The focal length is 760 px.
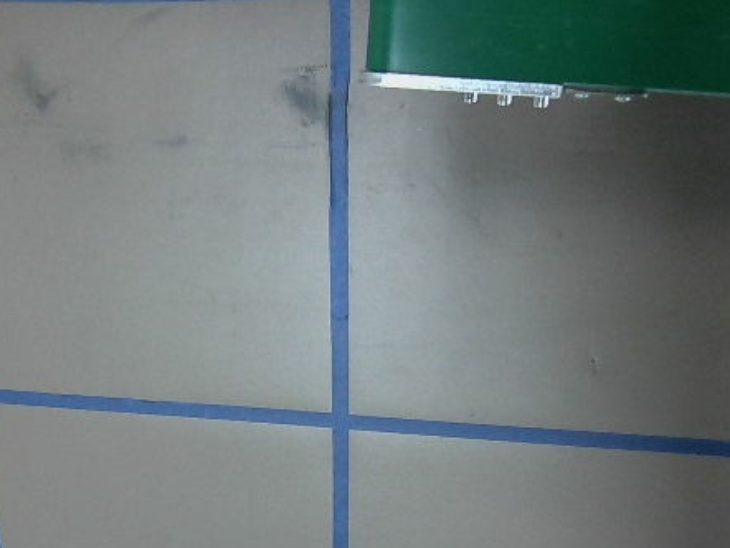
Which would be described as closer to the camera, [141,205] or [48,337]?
[141,205]

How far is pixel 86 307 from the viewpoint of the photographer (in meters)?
0.445

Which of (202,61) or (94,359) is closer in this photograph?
(202,61)

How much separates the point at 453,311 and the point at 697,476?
6.52 inches

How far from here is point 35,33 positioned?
0.403m

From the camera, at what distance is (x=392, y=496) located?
45.6cm

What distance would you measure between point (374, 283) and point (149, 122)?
148 mm

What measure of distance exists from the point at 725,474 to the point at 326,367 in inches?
9.02

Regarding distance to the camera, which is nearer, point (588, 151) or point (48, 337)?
point (588, 151)

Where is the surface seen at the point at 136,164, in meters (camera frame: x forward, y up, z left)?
(0.416, 0.060, 0.125)

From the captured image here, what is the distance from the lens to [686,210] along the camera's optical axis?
38.8 cm

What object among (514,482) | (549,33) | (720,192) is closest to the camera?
(549,33)

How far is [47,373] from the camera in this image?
46.2 cm

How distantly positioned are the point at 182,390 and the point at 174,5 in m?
0.216

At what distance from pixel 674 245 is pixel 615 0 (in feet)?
0.471

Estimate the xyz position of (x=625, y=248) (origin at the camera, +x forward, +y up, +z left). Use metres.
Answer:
(0.397, 0.013, -0.132)

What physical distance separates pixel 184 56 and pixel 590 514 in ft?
1.116

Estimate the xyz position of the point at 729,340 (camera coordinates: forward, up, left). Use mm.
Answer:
(404, -35, -189)

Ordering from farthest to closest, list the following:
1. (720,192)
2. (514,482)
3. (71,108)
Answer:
(514,482)
(71,108)
(720,192)

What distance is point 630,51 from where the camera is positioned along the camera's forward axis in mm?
303

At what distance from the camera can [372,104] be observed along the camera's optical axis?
1.286ft

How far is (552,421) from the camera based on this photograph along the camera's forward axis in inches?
16.91

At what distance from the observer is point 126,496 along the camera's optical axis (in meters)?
0.481
